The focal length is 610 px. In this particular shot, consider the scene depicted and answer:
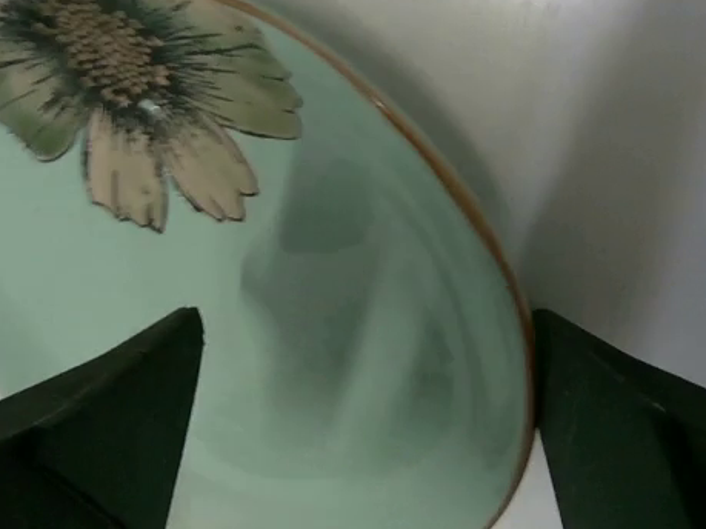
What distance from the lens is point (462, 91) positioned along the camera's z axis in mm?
120

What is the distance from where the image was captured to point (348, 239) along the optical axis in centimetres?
14.1

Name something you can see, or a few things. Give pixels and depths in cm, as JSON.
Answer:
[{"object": "mint-green plate", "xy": [317, 240], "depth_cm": 14.5}]

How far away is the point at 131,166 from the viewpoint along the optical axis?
15.7cm

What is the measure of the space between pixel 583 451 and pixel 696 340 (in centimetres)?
4.1

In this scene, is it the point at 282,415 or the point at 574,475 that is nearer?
the point at 574,475

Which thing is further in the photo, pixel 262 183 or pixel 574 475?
pixel 262 183

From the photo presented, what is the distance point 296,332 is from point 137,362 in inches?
2.34

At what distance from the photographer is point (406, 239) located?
0.432 ft

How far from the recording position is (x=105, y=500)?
9.7cm

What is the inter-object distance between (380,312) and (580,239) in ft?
0.162

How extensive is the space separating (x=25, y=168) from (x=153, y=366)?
9.1 cm

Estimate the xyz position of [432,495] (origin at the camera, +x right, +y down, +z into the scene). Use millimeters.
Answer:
(22, 62, 165)

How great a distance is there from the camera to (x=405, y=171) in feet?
0.396

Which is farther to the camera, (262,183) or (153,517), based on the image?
(262,183)

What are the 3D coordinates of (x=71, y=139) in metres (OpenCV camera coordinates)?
(-0.074, -0.033, 0.159)

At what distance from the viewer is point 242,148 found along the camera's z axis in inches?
5.46

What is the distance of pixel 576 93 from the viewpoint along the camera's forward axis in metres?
0.112
